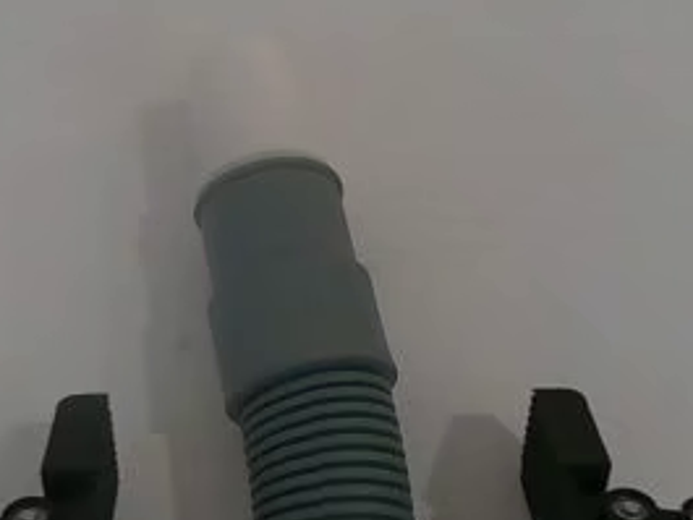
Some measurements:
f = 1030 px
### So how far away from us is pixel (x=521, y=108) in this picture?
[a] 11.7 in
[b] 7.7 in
b

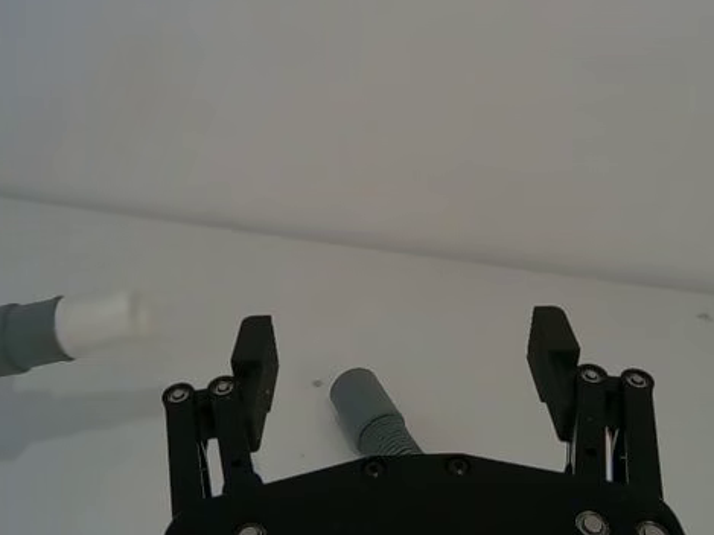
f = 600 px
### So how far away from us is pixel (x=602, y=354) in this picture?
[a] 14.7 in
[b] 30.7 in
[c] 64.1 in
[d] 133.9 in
a

